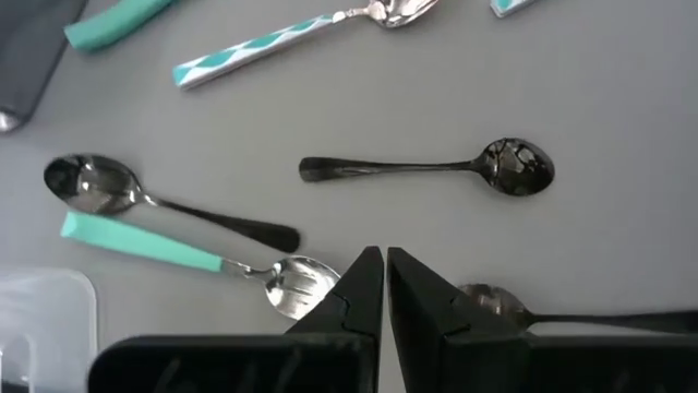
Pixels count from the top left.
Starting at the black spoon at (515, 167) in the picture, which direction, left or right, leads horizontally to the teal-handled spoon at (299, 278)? Left
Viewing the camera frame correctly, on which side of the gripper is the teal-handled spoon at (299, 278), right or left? Left
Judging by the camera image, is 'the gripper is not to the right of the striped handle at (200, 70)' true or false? False
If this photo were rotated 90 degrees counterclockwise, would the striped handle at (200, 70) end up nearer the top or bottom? Bottom
